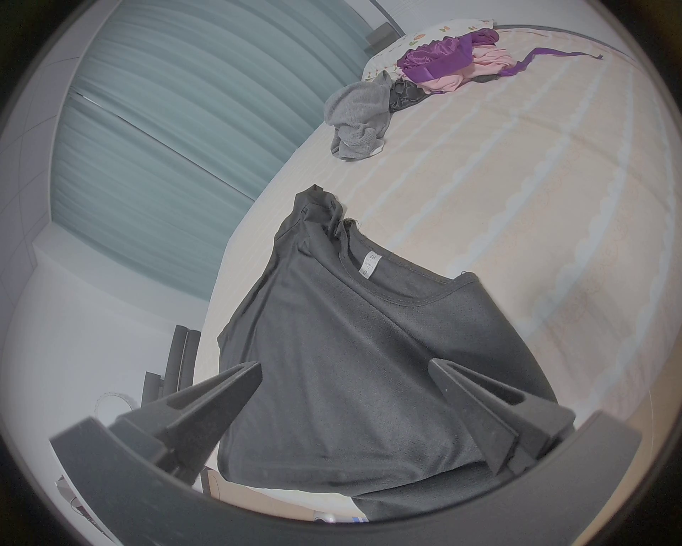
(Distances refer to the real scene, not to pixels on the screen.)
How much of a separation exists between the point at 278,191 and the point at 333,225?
61.4cm

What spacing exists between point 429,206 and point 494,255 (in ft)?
0.306

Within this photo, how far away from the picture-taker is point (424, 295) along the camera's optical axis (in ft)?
0.516

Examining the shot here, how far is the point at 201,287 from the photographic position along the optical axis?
2.021 meters

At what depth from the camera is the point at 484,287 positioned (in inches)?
4.92

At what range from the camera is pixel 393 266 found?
19.4 cm

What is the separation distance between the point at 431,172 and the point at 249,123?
1494mm

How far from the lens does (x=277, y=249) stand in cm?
37.3

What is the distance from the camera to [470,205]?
0.156m

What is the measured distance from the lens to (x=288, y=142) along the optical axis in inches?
47.97

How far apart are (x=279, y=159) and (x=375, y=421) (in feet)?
5.392

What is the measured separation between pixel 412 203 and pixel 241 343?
1.386ft

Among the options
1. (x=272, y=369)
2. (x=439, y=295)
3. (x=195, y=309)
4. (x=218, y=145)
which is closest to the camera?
(x=439, y=295)

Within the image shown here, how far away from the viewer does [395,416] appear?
0.123 metres

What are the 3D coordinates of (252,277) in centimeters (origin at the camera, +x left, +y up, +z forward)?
(25.0, -1.2, 49.4)

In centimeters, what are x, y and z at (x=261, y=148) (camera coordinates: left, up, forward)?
(61.2, 97.0, 119.1)

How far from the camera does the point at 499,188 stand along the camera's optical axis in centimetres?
13.7

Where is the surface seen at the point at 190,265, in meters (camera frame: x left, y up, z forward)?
(1.712, 0.093, 1.742)

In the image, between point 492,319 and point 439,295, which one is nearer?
point 492,319

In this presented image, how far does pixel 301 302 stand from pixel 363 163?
29.0 cm

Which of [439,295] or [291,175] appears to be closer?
[439,295]

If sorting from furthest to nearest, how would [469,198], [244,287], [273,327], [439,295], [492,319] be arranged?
[244,287] > [273,327] > [469,198] > [439,295] > [492,319]

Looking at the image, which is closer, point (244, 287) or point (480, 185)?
point (480, 185)
